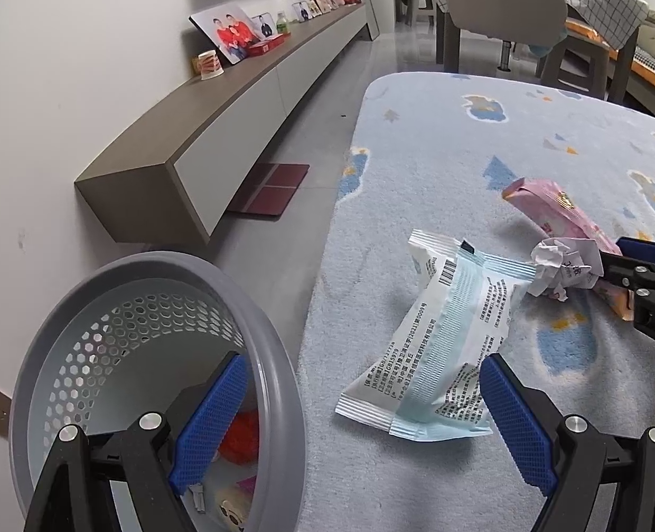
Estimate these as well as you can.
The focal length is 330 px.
Q1. What depth does the camera see the point at (366, 468) at (inches)? Tell me briefly.
A1. Approximately 5.2 inches.

Q2. What depth does the camera see the point at (199, 192) at (inches)? Tell me briefly.
A2. Approximately 23.0 inches.

Q3. What depth does the camera see the point at (406, 512) at (inches)? Tell me briefly.
A3. Approximately 4.5 inches.

Q4. What depth does the camera see the point at (491, 444) at (inches)? Tell me briefly.
A4. Approximately 5.0 inches.

Q5. What depth does the camera see the point at (368, 353) at (inches)? Tell me briefly.
A5. Approximately 6.7 inches.

Q6. What depth does the camera see the point at (238, 35) at (inches)? Tell me briefly.
A6. Approximately 35.1 inches.

Q7. Depth of the point at (623, 425) from the viewer (inches)? Tell me briefly.
A7. That's 4.2 inches.

